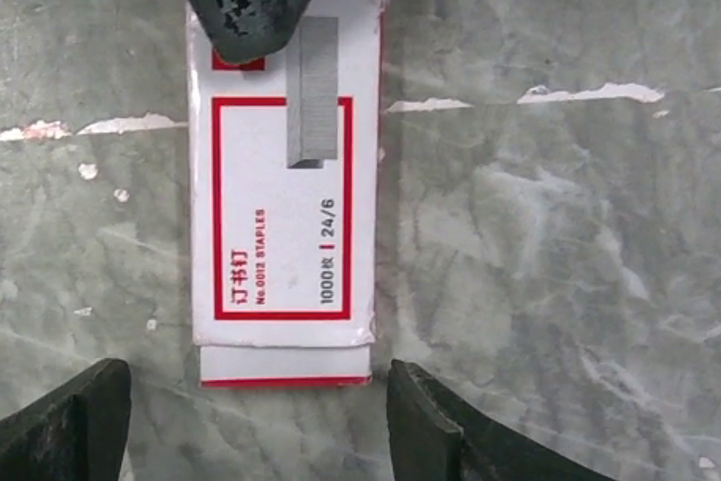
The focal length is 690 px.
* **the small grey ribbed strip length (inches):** 1.1
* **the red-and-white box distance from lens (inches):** 5.2
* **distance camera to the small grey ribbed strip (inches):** 5.1
